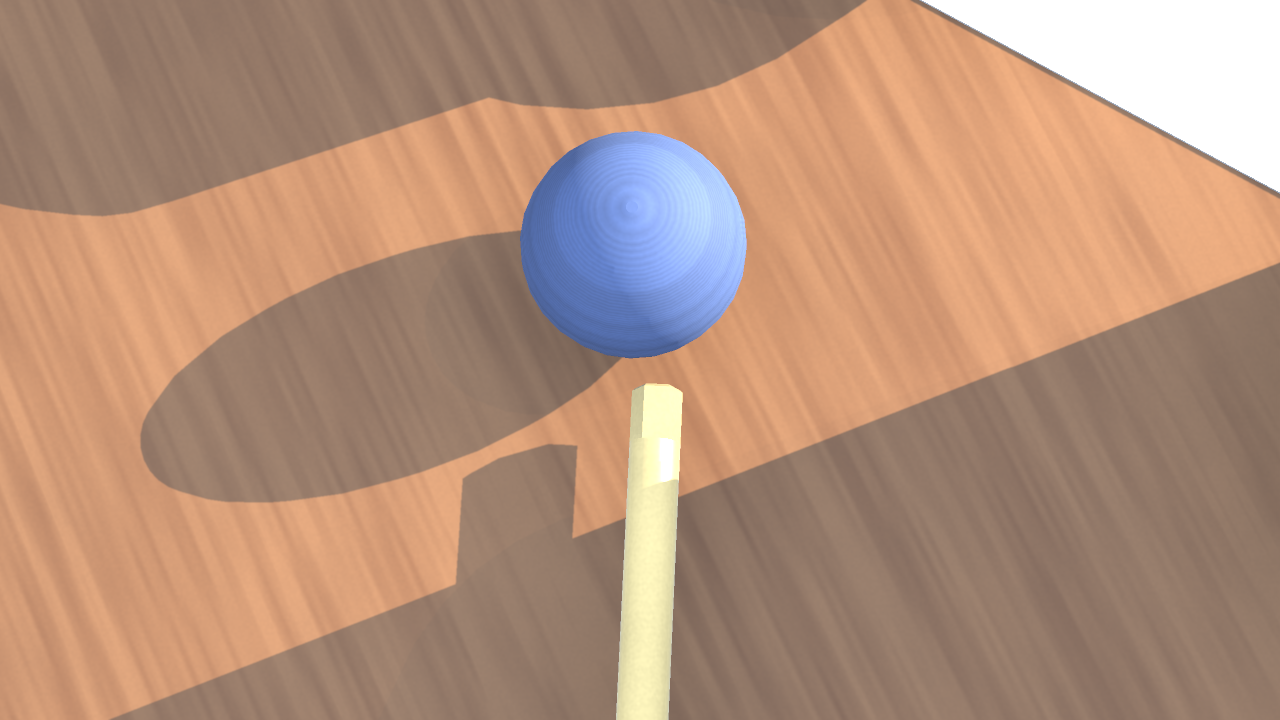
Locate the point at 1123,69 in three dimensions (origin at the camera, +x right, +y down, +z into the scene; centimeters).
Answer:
(9.0, -5.4, 51.4)

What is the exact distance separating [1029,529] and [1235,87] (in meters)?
0.094

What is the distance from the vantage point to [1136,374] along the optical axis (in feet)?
1.633

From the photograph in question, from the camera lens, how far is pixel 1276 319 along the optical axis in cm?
50.0

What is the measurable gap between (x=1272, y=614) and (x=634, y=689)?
0.114 metres

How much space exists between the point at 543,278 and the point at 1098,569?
0.111 meters

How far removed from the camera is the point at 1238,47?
51.5 cm

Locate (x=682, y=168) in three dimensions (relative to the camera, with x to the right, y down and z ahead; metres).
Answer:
(0.007, -0.033, 0.472)

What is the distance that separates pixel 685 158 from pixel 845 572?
0.079 metres

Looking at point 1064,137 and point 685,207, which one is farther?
point 1064,137

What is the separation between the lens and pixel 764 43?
0.517 m

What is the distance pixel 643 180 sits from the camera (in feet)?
1.534

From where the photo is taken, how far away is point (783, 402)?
0.497m

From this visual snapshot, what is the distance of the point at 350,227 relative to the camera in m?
0.507

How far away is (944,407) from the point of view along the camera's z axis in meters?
0.496

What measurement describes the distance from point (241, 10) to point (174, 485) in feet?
0.304

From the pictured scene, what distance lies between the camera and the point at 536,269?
47.5 centimetres

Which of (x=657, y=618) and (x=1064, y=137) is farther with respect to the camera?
(x=1064, y=137)

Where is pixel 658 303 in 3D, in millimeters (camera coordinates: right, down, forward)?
(3, -10, 469)

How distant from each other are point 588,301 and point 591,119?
56 millimetres
